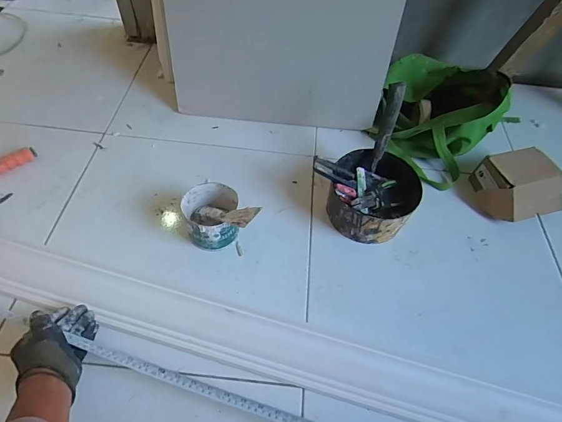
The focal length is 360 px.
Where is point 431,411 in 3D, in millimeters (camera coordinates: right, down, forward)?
(233, 309, 556)

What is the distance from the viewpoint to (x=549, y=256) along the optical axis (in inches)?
30.22

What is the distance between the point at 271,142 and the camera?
86.6 centimetres

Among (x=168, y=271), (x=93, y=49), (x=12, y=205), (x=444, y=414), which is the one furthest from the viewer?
(x=93, y=49)

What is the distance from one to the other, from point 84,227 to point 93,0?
3.143 ft

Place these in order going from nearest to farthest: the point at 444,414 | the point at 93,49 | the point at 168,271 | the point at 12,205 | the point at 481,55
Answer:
the point at 444,414 → the point at 168,271 → the point at 12,205 → the point at 481,55 → the point at 93,49

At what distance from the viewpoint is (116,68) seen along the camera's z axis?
1046 mm

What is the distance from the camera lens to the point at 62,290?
0.619 meters

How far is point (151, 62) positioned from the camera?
39.38 inches

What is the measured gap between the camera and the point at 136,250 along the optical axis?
680 mm

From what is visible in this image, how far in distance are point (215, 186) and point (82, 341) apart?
13.00 inches

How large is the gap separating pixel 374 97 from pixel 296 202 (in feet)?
1.062

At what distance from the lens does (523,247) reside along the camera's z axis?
764mm

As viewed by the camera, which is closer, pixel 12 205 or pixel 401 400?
pixel 401 400

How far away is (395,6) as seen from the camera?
2.377 ft

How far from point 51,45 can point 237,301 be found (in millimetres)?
951

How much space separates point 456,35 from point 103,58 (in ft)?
3.302

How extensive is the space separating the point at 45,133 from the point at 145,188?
293 mm

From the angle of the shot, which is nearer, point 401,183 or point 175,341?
point 175,341

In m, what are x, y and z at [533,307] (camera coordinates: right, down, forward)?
(0.488, 0.186, 0.696)

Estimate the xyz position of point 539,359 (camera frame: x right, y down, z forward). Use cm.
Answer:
(46.7, 26.9, 65.1)

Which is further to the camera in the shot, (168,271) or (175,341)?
(168,271)

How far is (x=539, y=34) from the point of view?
0.798 meters
